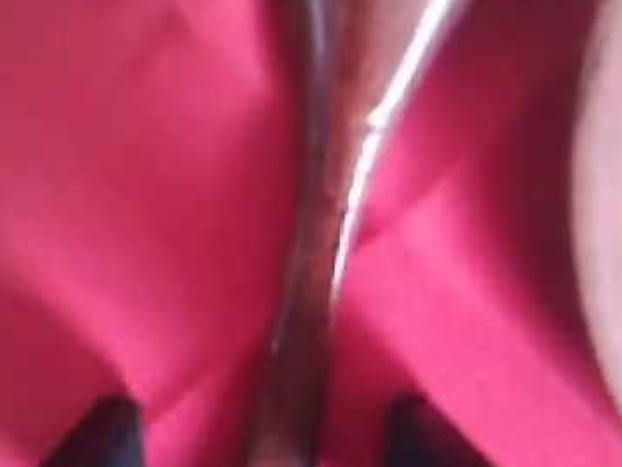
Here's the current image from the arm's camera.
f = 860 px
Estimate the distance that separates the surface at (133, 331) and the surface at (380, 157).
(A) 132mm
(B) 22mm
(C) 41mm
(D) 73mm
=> C
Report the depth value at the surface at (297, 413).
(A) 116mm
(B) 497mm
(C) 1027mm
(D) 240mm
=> A
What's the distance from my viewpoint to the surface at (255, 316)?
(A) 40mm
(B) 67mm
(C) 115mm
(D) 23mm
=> C
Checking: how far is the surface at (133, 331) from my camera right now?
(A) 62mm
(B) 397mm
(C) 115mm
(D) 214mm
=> C
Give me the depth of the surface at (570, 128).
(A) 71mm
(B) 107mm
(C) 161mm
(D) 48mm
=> B
